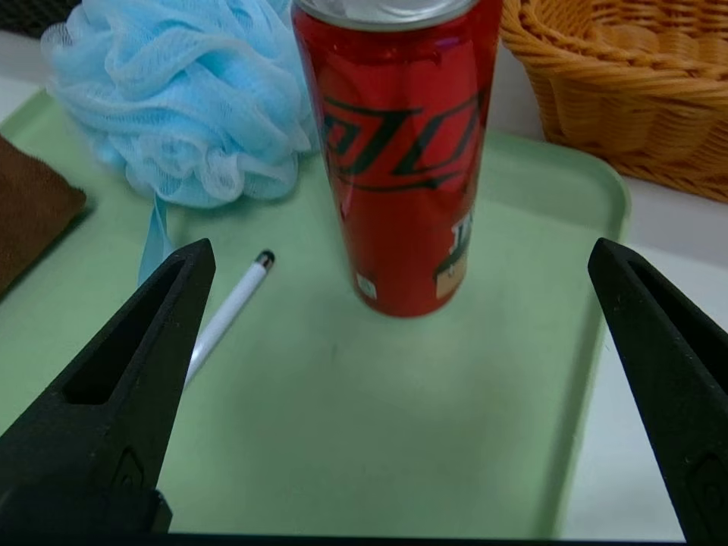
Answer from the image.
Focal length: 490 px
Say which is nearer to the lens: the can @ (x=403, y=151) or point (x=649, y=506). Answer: The can @ (x=403, y=151), it seems.
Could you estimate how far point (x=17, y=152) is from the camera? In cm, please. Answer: 23.8 cm from the camera.
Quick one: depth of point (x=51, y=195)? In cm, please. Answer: Estimated at 25.1 cm.
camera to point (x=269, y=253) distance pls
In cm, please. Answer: About 25.7 cm.
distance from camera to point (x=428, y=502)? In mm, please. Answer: Close to 193 mm.
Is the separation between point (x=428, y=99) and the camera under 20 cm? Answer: Yes.
